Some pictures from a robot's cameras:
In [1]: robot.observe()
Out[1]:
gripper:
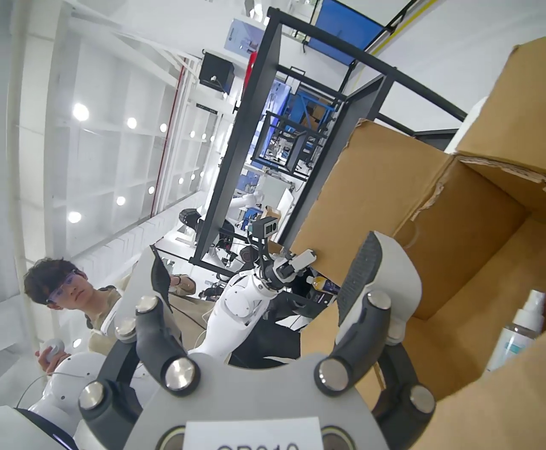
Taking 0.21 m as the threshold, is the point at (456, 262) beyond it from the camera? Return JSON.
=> {"result": true}
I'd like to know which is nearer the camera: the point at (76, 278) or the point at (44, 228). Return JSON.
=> {"result": "point at (76, 278)"}
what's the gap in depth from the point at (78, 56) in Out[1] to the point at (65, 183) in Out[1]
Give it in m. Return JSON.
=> {"result_m": 0.56}
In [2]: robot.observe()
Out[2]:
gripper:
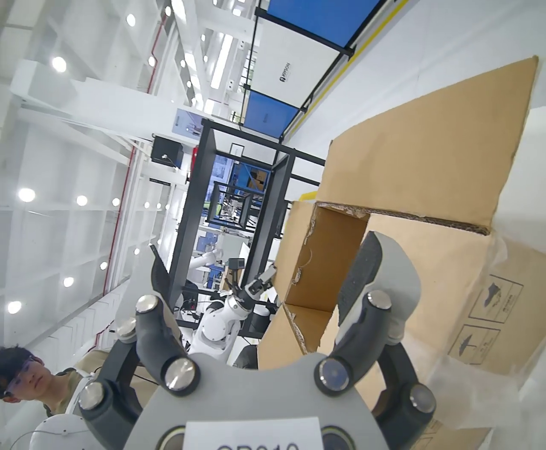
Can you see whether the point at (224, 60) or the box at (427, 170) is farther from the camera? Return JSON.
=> {"result": "point at (224, 60)"}
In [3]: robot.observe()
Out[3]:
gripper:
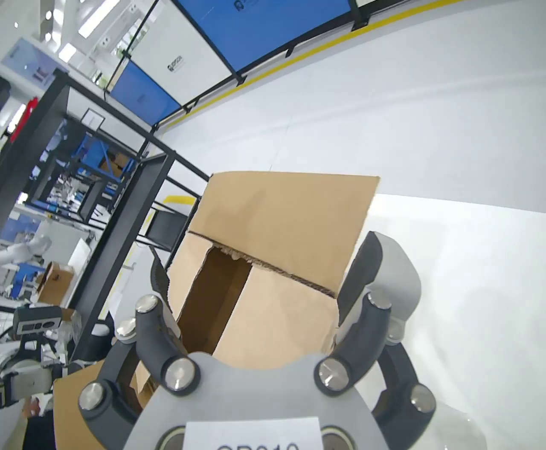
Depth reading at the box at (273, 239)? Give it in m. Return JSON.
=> {"result_m": 0.25}
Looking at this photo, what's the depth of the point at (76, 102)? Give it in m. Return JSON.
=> {"result_m": 2.83}
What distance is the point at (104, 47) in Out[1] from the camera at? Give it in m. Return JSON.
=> {"result_m": 2.57}
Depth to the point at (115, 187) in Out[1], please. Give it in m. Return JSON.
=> {"result_m": 3.79}
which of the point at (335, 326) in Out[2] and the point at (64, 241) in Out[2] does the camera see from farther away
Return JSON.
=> {"result": "point at (64, 241) in Out[2]"}
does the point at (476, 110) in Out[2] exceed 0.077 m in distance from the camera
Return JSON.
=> {"result": true}
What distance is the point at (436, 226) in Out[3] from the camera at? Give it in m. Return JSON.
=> {"result_m": 0.28}
